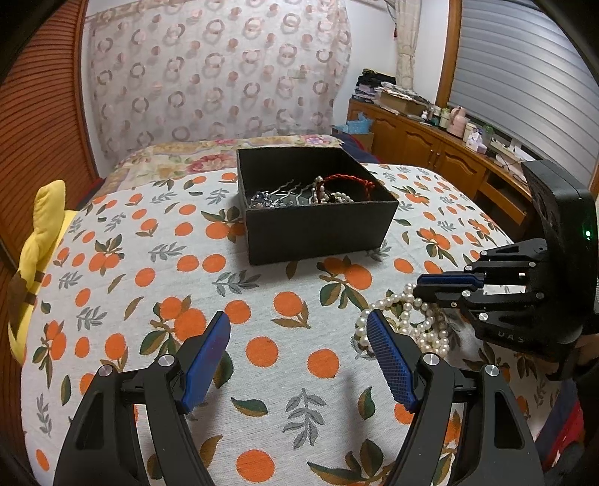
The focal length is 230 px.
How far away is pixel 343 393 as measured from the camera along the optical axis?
124 mm

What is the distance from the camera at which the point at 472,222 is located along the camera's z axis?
0.298 metres

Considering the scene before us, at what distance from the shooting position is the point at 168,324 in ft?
0.469

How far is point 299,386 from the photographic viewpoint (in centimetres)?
12.6

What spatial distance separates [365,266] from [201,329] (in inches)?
5.78

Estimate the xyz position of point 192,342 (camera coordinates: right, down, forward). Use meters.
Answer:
(-0.047, 0.038, 0.088)

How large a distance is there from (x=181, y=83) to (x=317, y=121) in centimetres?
130.4

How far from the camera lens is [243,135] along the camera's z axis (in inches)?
72.57

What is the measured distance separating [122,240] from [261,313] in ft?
0.581

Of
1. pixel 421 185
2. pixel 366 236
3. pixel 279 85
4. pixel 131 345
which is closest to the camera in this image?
pixel 131 345

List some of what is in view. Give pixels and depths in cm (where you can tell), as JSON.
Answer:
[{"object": "yellow plush toy", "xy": [41, 239]}, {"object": "wooden sideboard", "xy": [431, 146], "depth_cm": 125.6}, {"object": "red cord bracelet", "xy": [352, 181]}, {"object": "black open box", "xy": [318, 228], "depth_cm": 18.0}]

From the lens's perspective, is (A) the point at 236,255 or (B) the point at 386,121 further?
(B) the point at 386,121

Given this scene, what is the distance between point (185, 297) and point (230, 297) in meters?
0.036

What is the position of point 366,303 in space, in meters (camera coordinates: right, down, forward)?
(0.054, 0.039, 0.175)

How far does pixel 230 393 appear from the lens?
0.117 meters

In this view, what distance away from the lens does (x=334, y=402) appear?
0.391ft

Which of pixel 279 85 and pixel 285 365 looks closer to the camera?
pixel 285 365

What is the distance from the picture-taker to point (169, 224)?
22.0 centimetres
